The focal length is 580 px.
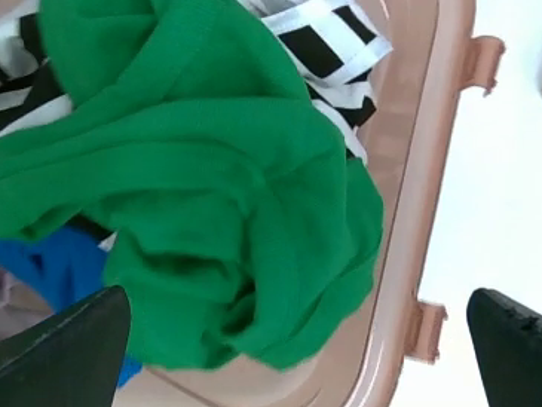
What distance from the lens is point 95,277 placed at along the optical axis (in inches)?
13.24

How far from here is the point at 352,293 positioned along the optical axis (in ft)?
1.109

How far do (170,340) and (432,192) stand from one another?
0.186 m

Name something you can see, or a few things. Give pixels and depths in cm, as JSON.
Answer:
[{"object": "pink plastic basket", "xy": [453, 42], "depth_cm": 38.2}]

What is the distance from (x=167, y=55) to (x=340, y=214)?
0.117 metres

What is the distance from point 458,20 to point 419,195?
12.2 centimetres

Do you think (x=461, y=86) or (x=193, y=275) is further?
(x=461, y=86)

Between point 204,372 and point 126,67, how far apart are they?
226 millimetres

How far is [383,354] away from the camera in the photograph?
1.160 ft

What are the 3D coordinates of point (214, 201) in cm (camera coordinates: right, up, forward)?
(-2.8, 0.1, 29.6)

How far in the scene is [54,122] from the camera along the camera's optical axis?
0.284m

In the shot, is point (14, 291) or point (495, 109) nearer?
point (14, 291)

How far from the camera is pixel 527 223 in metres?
0.492

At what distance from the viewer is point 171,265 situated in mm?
308

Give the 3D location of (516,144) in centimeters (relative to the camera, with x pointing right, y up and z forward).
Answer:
(21.6, 5.2, 49.8)

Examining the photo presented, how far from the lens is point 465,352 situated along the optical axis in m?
0.469

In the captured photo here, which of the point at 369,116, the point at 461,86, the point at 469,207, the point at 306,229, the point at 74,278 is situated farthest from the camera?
the point at 469,207

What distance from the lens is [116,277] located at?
0.302 m
